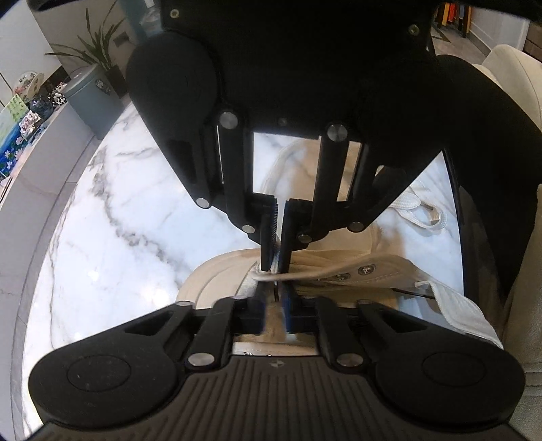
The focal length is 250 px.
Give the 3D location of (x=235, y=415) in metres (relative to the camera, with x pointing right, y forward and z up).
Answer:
(-0.008, 0.039, -0.037)

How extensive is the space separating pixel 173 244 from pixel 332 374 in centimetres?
24.2

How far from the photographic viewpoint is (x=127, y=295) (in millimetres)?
239

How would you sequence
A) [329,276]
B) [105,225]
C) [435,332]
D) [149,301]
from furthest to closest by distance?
1. [105,225]
2. [149,301]
3. [329,276]
4. [435,332]

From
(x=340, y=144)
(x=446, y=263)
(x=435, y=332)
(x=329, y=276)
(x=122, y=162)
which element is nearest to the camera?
(x=435, y=332)

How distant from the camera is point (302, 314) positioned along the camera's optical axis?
103mm

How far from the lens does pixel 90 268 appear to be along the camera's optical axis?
0.264 m

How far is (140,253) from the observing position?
261mm

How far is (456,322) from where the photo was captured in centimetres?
11.6

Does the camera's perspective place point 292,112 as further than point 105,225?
No

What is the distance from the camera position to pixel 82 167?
41.45 inches

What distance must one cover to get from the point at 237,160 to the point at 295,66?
4.5cm

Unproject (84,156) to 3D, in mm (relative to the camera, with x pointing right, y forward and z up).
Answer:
(-1080, 1088, 394)

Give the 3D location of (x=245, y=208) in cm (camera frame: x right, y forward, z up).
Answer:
(-1.5, 12.7, 0.9)

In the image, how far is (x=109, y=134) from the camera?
399mm

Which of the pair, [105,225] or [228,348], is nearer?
[228,348]

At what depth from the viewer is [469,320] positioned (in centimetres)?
11.7

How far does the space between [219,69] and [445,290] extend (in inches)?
6.60

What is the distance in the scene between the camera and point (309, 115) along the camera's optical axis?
80 millimetres

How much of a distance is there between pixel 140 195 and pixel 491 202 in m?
0.478

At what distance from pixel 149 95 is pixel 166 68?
0.043 feet

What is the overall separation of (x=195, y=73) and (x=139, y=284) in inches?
9.50
